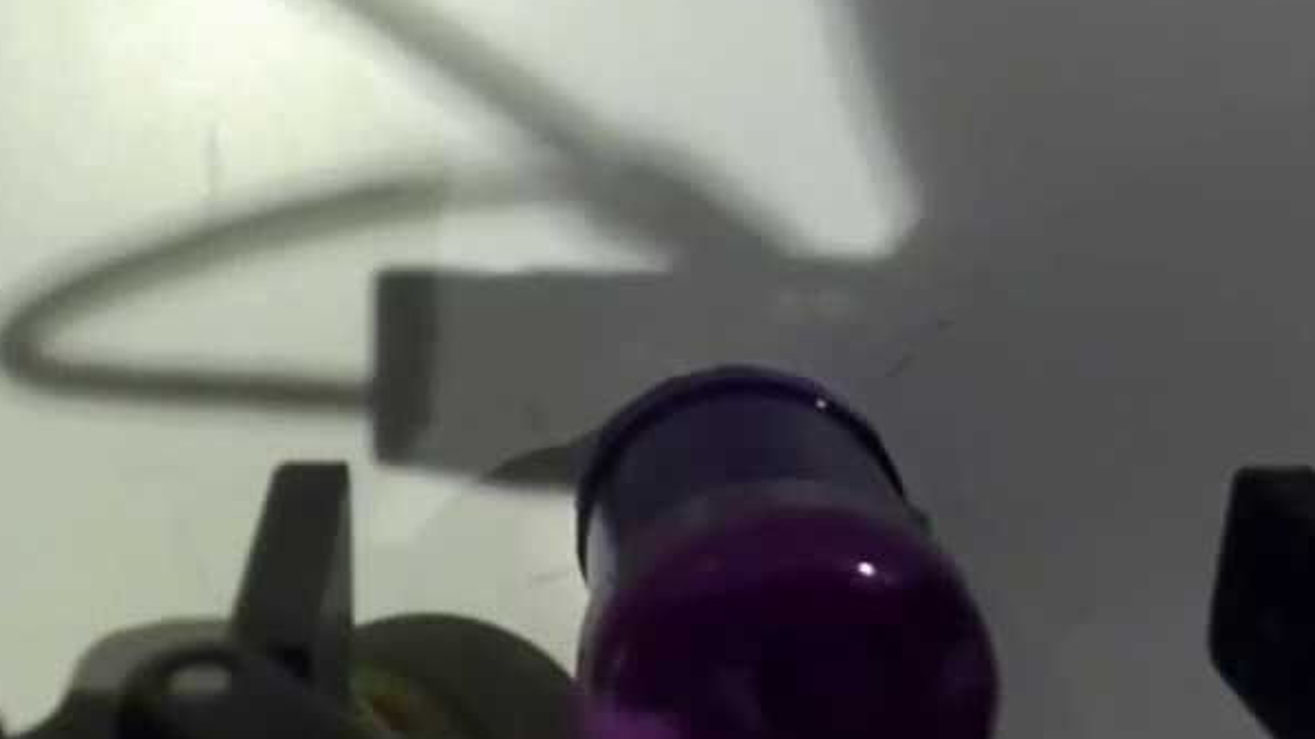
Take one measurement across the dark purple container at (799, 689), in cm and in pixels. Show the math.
Real size ≈ 4.3 cm
Edges: (583, 623), (985, 623)
Apparent size = 985 - 583 = 402 px
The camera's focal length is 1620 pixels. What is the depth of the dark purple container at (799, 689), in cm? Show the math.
Depth = focal length · real size / apparent size = 1620 · 4.3 / 402 = 17.3 cm
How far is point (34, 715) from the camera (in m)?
0.243
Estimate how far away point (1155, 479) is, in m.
0.224
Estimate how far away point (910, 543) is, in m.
0.172
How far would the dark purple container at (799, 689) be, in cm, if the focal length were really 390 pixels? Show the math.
Depth = focal length · real size / apparent size = 390 · 4.3 / 402 = 4.2 cm
